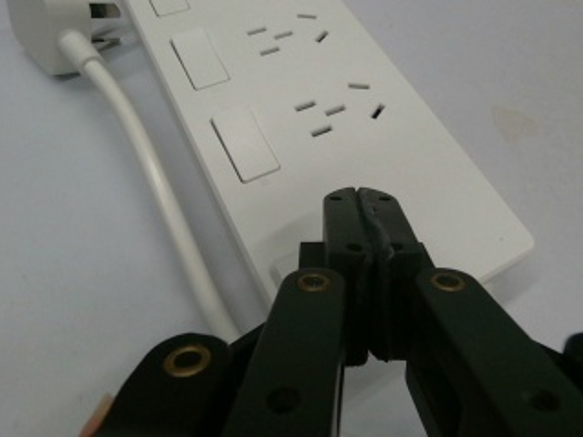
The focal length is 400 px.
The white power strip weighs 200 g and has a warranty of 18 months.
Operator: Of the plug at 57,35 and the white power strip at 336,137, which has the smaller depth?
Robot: the white power strip
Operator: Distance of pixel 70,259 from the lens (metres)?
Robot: about 0.145 metres
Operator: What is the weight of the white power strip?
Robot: 200 g
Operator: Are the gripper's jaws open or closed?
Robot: Closed
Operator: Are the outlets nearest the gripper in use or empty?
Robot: The outlets nearest the gripper are empty.
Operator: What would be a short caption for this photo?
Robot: Black gripper over a white power strip
